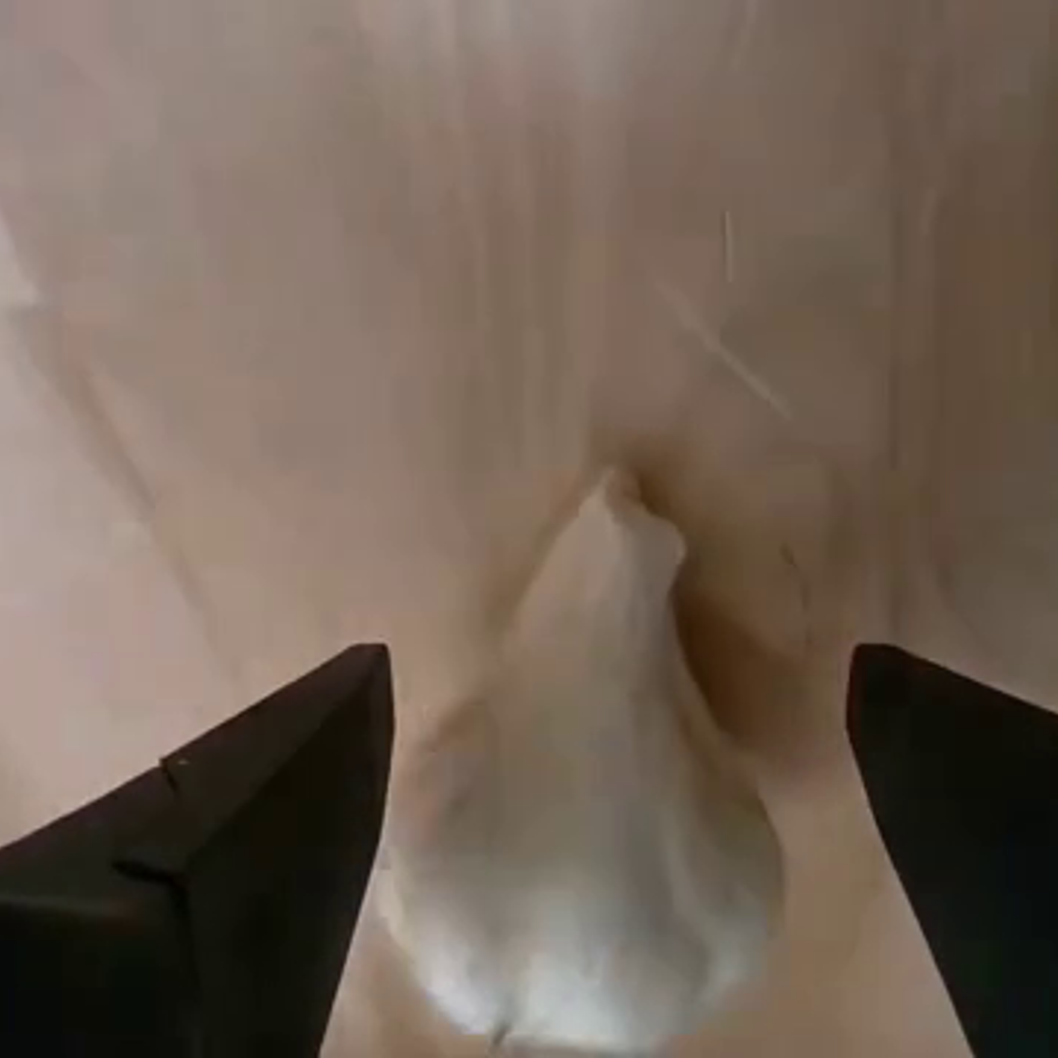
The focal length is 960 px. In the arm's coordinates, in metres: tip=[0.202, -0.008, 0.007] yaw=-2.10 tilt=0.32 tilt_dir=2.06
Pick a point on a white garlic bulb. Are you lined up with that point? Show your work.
White garlic bulb: at (577, 794)
Where the gripper would land: (626, 705)
Error right in the picture ≈ -0.005 m
Error up in the picture ≈ -0.006 m
Picture right, in the arm's axes = (cos(yaw), sin(yaw)) = (cos(-2.10), sin(-2.10)) = (-0.505, -0.863)
Picture up, in the arm's axes = (-sin(yaw), cos(yaw)) = (0.863, -0.505)
Move = error right * picture right + error up * picture up = -0.005 * (-0.505, -0.863) + (-0.006) * (0.863, -0.505) = (-0.003, 0.007) m
Target = tip + move = (0.202, -0.008) + (-0.003, 0.007) = (0.199, -0.001) m
Distance to move = sqrt((-0.003)^2 + 0.007^2) = 0.008 m
Lined up (within 0.02 m)? 0.008 < 0.02, so yes
